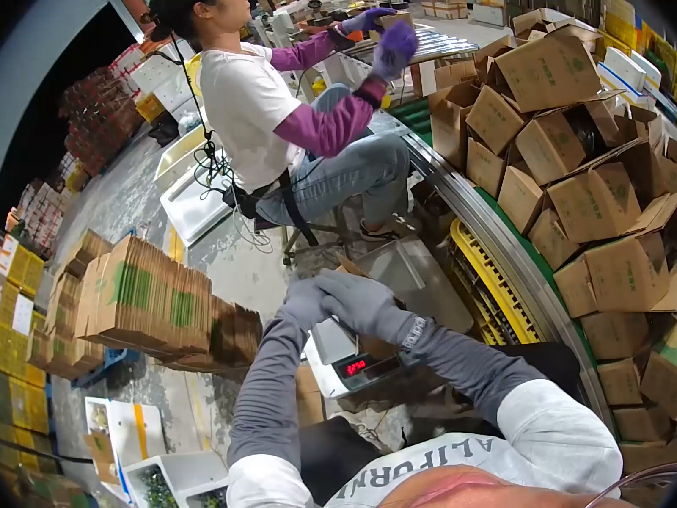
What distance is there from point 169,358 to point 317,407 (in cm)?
49.3

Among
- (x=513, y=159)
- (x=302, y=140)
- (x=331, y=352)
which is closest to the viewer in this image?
(x=513, y=159)

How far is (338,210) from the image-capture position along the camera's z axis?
106.8cm

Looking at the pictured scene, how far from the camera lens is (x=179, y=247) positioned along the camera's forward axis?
128.7 centimetres

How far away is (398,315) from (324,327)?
0.331 metres

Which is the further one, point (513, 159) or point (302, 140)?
point (302, 140)

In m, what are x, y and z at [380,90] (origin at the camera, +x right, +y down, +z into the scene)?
(0.090, -0.354, 0.480)

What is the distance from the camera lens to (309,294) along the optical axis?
0.421 metres

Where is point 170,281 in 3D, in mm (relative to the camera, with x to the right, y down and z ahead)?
(-406, 64, 535)

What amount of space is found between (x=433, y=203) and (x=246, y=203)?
0.642 meters

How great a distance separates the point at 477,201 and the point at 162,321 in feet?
2.507

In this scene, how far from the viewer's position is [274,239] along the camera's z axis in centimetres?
109.7

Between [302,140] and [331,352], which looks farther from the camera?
[331,352]

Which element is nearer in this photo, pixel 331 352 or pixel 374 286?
pixel 374 286

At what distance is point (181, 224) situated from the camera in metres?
1.225

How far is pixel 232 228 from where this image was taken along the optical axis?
1.223 m

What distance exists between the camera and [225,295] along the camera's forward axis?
41.56 inches

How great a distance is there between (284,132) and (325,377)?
0.641m

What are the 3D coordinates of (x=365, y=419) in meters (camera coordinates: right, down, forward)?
(0.084, 0.512, 0.686)

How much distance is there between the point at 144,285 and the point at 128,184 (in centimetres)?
264.7

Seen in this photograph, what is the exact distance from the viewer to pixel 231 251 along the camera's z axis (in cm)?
115.4

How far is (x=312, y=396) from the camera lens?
0.744 m

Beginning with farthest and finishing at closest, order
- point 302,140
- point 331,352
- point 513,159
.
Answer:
point 331,352 > point 302,140 > point 513,159
